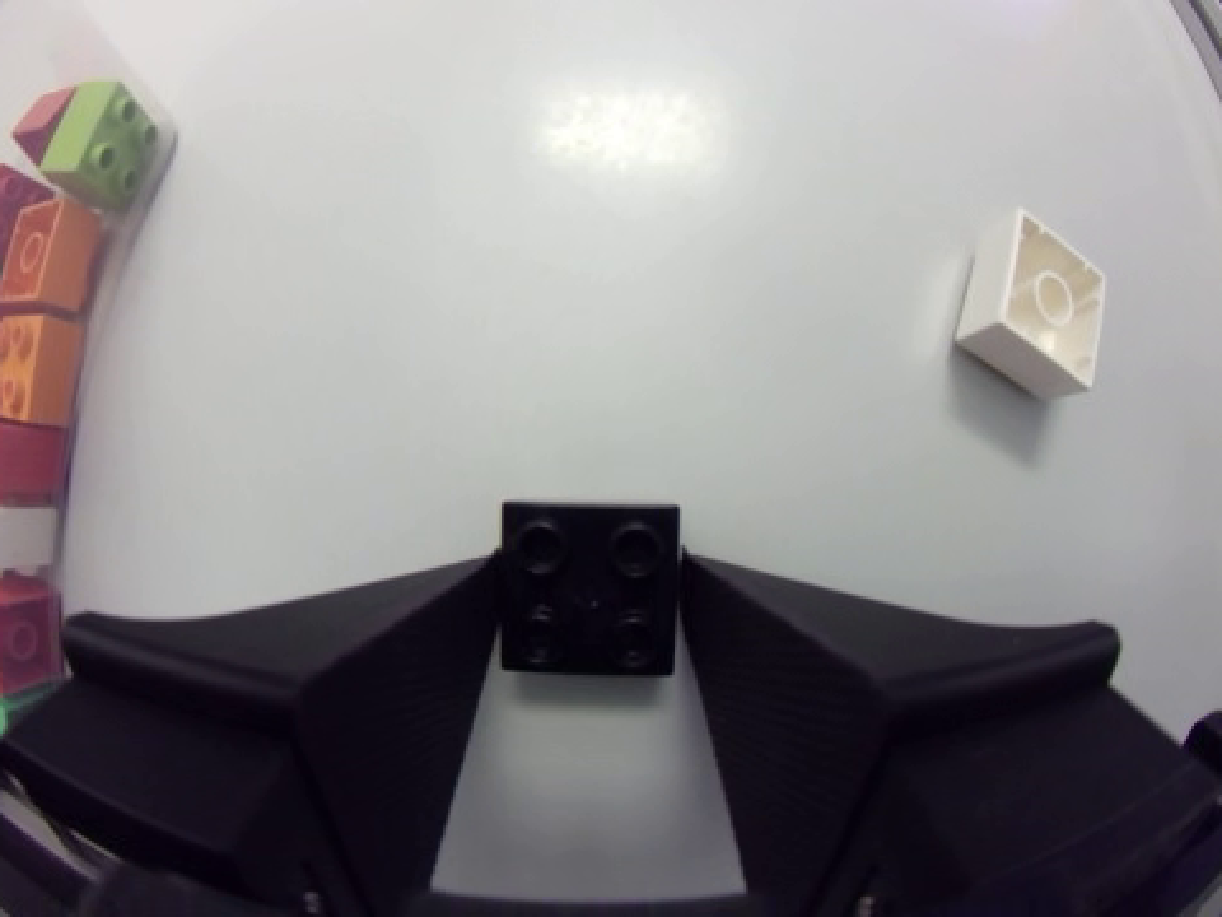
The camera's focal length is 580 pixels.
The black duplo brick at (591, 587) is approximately 3.0 centimeters in width.
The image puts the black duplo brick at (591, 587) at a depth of 9.4 centimeters.
